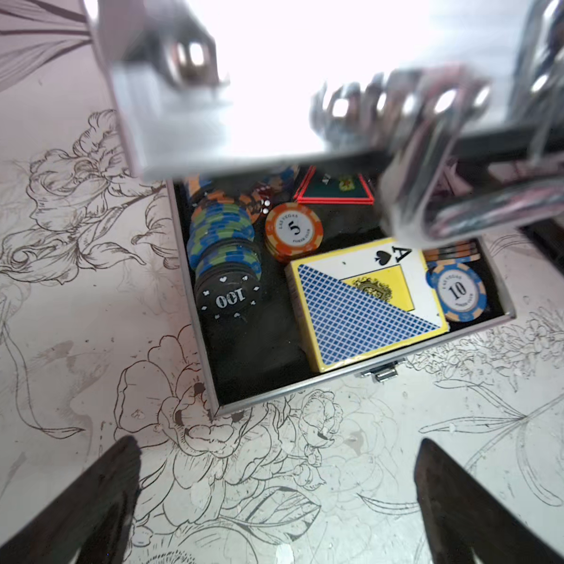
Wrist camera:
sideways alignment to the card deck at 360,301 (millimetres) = 50 right
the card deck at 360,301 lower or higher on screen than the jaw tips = higher
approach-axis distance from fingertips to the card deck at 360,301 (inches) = 4.1
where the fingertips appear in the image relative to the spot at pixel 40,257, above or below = below
